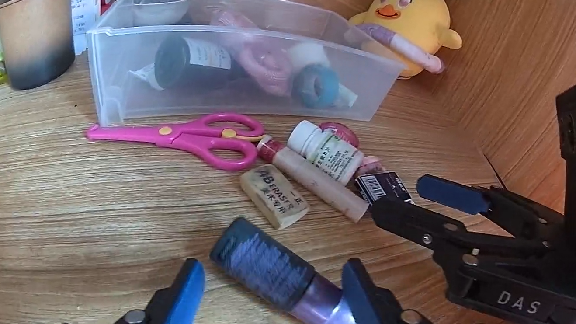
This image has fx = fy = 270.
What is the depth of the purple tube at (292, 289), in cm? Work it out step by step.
Real span ~ 2.5 cm
Opposite edges: (278, 310), (311, 264)
Span in the image = sqrt((311 - 278)**2 + (310 - 264)**2) = 57 px
Distance = focal length * real span / span in the image = 270 * 2.5 / 57 = 11.8 cm
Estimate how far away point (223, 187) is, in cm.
16.4
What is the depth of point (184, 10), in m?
0.242
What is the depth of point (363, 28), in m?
0.330
